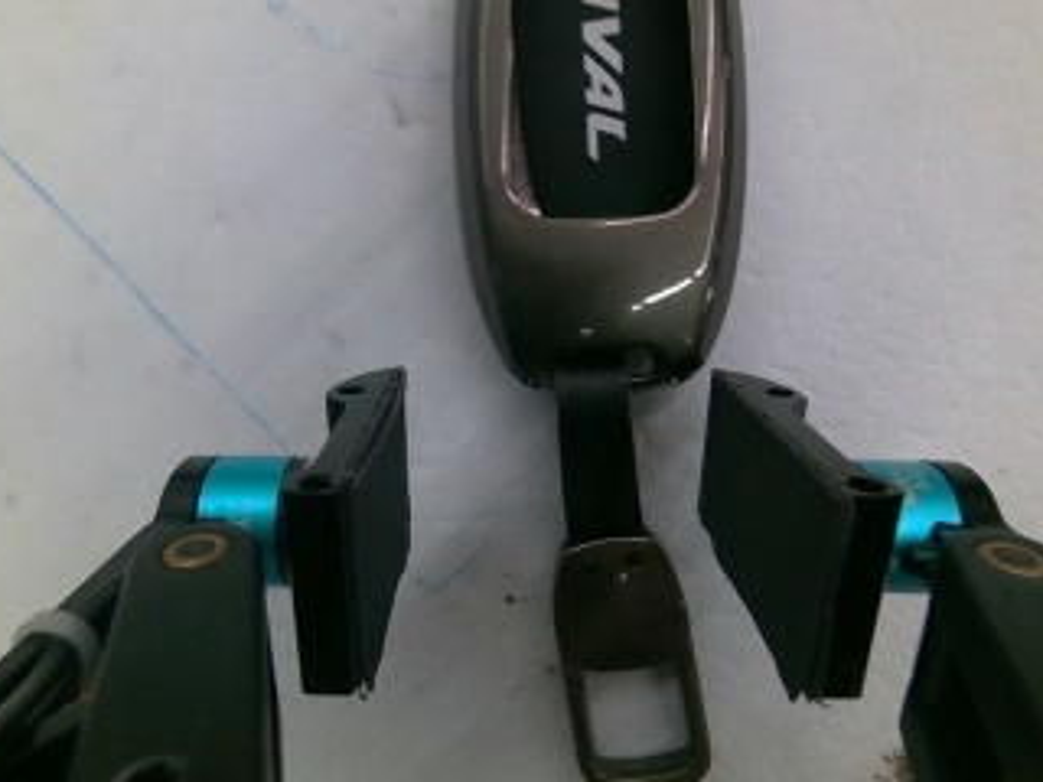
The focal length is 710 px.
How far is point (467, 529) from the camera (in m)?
0.12
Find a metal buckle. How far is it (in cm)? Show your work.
Pixel: (620, 597)
Opposite edges: (565, 674), (694, 651)
Apparent size = √((694 - 565)² + (674 - 651)²) = 131 px
Actual size ≈ 2.1 cm
Distance from the camera = focal length · actual size / apparent size = 710 · 2.1 / 131 = 11.4 cm
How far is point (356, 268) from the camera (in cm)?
12.1
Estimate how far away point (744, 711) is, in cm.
11.7
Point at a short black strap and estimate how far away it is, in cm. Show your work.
Pixel: (591, 415)
Opposite edges: (562, 451), (630, 444)
Apparent size = √((630 - 562)² + (451 - 444)²) = 68 px
Actual size ≈ 1.0 cm
Distance from the camera = focal length · actual size / apparent size = 710 · 1.0 / 68 = 10.4 cm
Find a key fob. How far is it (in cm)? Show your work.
Pixel: (601, 151)
Opposite edges: (461, 192), (741, 192)
Apparent size = 741 - 461 = 280 px
Actual size ≈ 3.9 cm
Distance from the camera = focal length · actual size / apparent size = 710 · 3.9 / 280 = 9.9 cm
